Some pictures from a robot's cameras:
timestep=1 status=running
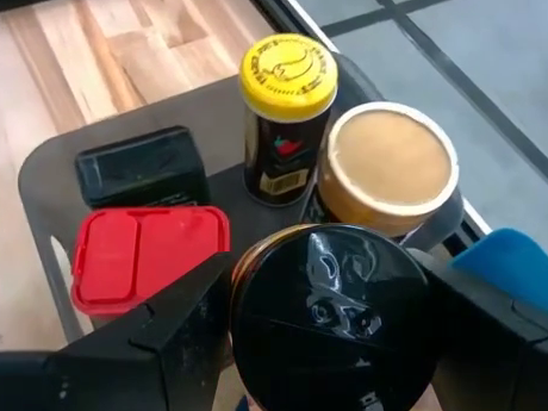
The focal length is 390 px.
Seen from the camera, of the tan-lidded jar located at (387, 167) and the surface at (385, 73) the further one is the surface at (385, 73).
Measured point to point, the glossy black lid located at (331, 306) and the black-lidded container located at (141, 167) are 136 millimetres apart.
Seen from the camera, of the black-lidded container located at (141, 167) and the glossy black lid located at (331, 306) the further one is the black-lidded container.
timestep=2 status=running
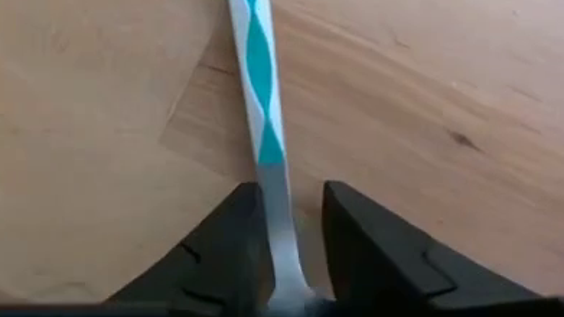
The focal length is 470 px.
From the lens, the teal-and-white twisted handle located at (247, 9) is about 112 millimetres away.
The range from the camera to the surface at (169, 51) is 113 millimetres.
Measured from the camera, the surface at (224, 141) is 114 millimetres away.
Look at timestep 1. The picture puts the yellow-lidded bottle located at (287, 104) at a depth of 183 millimetres.
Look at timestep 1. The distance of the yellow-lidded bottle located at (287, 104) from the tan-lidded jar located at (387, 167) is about 55 millimetres.
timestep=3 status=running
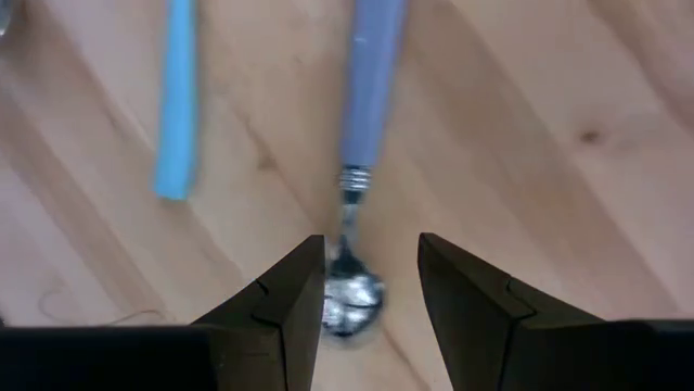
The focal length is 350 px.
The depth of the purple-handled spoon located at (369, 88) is 120 millimetres.
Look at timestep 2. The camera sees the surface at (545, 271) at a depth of 122 millimetres.
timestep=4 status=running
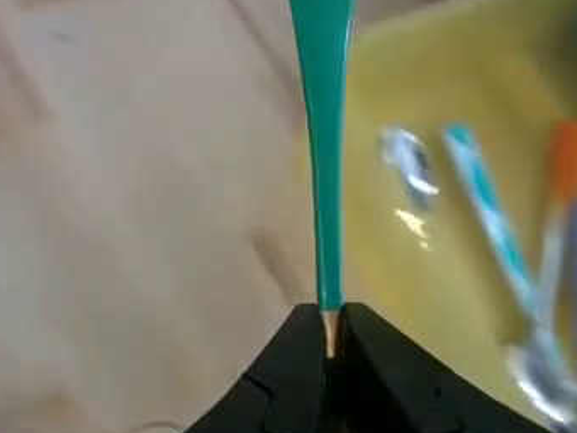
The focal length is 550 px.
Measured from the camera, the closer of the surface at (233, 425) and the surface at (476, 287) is the surface at (233, 425).
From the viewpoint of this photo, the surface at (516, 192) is 288 millimetres away.
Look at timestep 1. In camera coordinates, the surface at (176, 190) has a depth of 190 millimetres.
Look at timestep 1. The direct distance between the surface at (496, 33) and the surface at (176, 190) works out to 1945 millimetres.
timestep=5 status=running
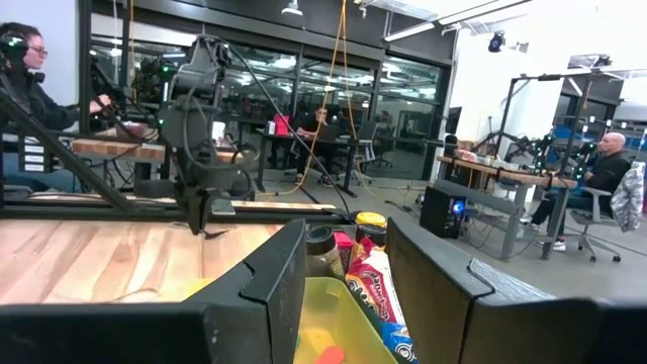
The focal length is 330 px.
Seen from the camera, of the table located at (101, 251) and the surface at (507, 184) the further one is the surface at (507, 184).
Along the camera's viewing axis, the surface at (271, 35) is 4502 millimetres out.
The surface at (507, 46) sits 4426 millimetres from the camera.
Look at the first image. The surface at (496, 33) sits 1669 millimetres from the camera.
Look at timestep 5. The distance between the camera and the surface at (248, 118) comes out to 4318 millimetres.
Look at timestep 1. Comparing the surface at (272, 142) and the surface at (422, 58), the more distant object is the surface at (422, 58).
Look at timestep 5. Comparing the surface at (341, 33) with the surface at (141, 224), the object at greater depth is the surface at (341, 33).
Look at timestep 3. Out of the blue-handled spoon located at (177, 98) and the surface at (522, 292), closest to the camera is the surface at (522, 292).
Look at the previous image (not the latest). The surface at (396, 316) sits 244 millimetres from the camera.
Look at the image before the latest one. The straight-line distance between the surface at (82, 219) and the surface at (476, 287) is 178 millimetres.
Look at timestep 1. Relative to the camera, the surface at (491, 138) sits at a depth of 1404 millimetres.
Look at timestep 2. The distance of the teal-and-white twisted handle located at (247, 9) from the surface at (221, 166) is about 38 millimetres.
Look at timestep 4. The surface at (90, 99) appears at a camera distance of 233 millimetres.
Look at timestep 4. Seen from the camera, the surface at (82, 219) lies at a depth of 216 millimetres.
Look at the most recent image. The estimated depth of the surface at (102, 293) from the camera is 432 millimetres.
